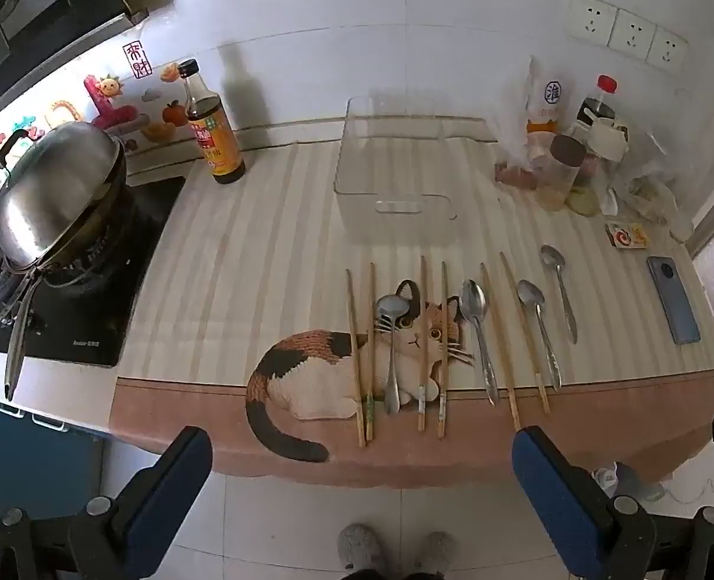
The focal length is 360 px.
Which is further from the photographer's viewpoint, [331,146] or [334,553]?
[334,553]

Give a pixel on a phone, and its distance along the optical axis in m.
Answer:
(674,299), 0.414 m

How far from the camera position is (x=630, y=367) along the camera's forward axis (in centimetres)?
37.7

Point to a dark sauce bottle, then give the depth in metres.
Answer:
(211, 128), 0.501 metres

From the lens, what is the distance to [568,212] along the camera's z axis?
519 mm

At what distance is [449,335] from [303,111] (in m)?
0.467

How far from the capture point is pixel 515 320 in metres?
0.429

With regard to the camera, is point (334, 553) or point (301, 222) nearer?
point (301, 222)

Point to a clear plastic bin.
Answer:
[393, 171]

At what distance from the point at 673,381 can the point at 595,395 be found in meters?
0.156

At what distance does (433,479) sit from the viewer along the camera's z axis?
38.4 centimetres

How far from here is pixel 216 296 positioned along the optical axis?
480mm

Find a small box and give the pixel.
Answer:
[627, 235]

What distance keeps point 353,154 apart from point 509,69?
1.014 feet

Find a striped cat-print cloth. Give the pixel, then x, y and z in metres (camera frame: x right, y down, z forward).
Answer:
(218, 276), at (-0.200, -0.022, 0.498)

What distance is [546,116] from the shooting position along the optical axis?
489 mm

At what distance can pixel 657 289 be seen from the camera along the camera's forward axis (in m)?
0.433

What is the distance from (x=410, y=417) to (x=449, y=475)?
0.091 metres

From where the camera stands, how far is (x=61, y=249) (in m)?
0.393

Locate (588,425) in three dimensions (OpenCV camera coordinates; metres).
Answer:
(0.278, 0.157, 0.348)

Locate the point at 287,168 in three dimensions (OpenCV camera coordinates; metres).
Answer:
(-0.122, -0.215, 0.606)

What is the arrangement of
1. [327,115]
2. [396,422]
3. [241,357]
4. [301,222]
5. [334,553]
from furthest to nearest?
[334,553] → [327,115] → [301,222] → [241,357] → [396,422]

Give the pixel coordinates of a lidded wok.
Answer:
(59, 194)
